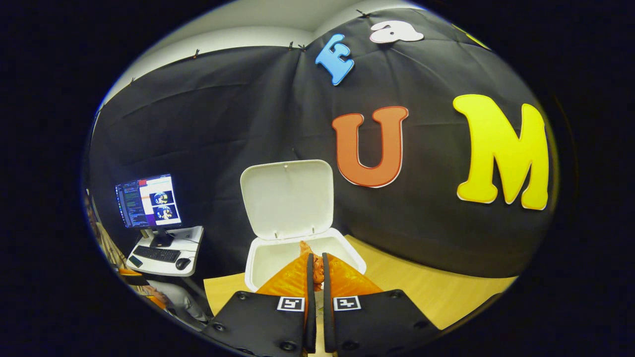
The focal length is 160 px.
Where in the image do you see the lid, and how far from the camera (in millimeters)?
[287, 199], 324 millimeters

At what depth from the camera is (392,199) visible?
0.46m

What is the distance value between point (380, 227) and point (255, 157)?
710mm

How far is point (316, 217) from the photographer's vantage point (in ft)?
1.16

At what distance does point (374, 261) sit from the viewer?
0.53m

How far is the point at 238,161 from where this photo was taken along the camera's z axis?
0.80m

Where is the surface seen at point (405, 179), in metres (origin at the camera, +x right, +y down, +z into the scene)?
(0.255, -0.011, 0.411)

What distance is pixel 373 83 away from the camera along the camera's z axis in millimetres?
410

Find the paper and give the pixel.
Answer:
(303, 246)

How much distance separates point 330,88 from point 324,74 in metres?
0.12

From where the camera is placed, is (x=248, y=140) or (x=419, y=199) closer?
(x=419, y=199)

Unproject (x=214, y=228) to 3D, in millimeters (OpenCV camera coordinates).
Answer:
(-706, 356, 877)

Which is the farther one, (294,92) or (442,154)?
(294,92)

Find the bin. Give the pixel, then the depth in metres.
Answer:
(258,258), 0.296 metres

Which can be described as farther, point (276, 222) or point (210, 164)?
point (210, 164)

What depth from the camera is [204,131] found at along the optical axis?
77.3cm

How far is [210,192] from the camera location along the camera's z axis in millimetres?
850

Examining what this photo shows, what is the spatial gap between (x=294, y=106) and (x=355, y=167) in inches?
23.88

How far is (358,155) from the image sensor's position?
541 mm

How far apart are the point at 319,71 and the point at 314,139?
432 mm
